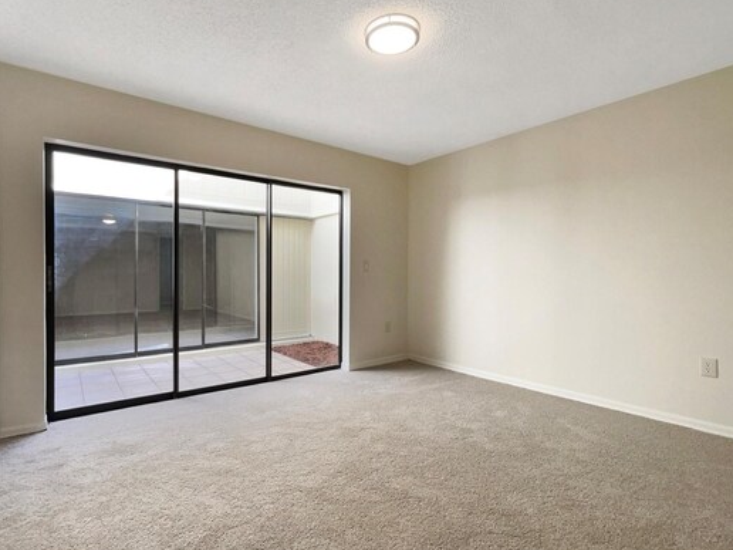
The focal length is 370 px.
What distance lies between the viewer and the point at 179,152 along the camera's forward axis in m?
3.13

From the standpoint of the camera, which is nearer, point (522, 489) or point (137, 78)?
point (522, 489)

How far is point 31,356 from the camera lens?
246 cm

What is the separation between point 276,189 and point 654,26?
382 cm

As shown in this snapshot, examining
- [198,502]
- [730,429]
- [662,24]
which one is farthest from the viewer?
[730,429]

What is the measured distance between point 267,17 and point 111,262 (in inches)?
110

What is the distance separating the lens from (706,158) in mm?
2874

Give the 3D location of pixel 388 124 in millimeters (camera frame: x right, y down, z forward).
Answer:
(190, -1445, 3613)

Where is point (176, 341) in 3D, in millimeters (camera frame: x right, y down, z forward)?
(-1761, 616, 3301)

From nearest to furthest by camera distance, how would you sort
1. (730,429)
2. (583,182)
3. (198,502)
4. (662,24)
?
(198,502)
(662,24)
(730,429)
(583,182)

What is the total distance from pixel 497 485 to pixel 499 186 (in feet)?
9.61

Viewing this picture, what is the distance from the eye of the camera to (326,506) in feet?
5.92

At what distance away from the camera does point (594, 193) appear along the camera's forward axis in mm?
3401

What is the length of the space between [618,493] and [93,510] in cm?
263

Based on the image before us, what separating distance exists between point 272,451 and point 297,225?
153 inches

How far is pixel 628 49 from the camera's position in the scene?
2509 mm

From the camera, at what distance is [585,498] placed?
198 cm

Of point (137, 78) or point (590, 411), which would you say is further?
point (590, 411)

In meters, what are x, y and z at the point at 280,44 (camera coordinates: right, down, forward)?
(-0.55, -1.44, 2.30)

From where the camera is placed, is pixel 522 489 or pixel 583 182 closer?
pixel 522 489

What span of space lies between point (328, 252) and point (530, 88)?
11.1 feet

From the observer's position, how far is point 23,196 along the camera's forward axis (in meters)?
2.44

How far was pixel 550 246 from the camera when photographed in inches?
144
